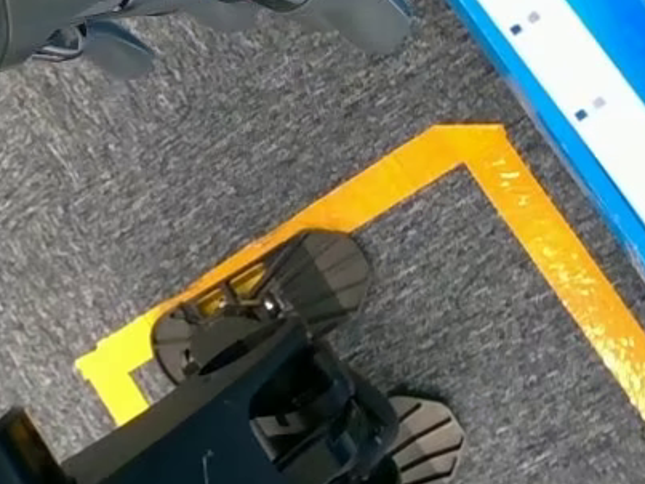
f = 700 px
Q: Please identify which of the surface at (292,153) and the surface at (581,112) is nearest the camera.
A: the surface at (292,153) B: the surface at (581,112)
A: B
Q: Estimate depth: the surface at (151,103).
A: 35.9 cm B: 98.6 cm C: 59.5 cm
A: C
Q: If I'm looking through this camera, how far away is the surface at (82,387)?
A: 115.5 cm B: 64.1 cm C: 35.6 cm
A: B
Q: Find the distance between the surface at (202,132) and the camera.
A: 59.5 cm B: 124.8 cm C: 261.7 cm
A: A
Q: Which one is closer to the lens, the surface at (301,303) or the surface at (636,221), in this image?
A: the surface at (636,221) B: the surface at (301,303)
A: A
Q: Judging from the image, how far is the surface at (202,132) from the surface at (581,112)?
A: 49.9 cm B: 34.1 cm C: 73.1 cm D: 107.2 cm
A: B
